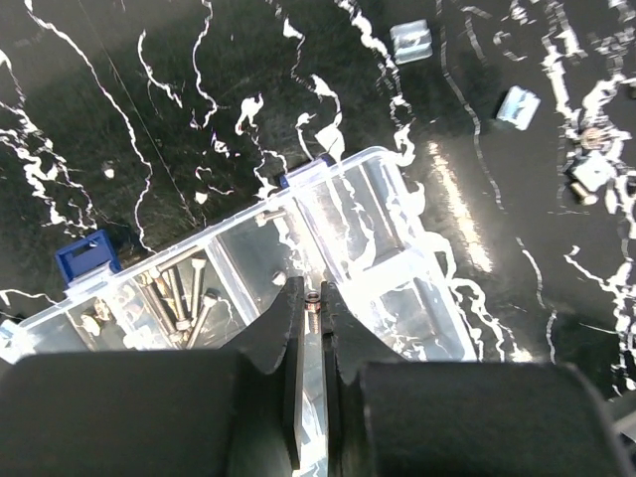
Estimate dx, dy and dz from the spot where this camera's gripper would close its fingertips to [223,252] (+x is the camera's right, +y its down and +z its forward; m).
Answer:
(-0.053, -0.013, 0.071)

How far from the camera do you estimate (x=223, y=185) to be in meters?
0.216

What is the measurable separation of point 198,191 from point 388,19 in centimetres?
14.3

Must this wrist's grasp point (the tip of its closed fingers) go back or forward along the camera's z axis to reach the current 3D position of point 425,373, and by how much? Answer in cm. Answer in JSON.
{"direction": "back", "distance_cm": 11.1}

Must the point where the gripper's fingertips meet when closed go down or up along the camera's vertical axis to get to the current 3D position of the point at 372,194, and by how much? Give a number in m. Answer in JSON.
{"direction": "up", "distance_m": 0.048}

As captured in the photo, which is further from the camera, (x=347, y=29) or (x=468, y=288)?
(x=468, y=288)

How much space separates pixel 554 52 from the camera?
232 millimetres

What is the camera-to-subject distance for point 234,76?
0.680 feet

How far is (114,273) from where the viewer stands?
0.188 m

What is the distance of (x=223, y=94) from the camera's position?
20.8cm

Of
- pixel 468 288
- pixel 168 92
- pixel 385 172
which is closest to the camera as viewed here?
pixel 168 92

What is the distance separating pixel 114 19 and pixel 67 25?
23 mm

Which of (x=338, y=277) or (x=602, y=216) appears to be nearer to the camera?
(x=338, y=277)

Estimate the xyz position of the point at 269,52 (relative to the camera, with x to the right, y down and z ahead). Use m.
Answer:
(-0.027, -0.103, 0.208)

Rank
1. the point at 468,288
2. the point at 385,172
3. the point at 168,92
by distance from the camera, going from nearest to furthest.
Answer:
the point at 168,92, the point at 385,172, the point at 468,288

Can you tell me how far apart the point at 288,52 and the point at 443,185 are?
11.8 cm

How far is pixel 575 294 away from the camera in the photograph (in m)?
0.262

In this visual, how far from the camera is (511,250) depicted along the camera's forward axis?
0.818ft

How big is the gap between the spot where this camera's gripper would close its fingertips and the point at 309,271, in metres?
0.082

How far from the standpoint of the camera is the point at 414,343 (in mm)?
249

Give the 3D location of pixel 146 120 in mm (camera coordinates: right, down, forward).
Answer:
(-92, -64, 204)

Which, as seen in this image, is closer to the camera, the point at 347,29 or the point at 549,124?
the point at 347,29

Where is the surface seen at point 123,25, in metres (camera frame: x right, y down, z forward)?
(-0.100, -0.111, 0.195)

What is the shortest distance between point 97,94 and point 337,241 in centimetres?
15.0

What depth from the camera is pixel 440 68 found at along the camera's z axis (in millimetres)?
223

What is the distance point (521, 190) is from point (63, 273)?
26.4 cm

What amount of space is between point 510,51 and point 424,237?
12.1 cm
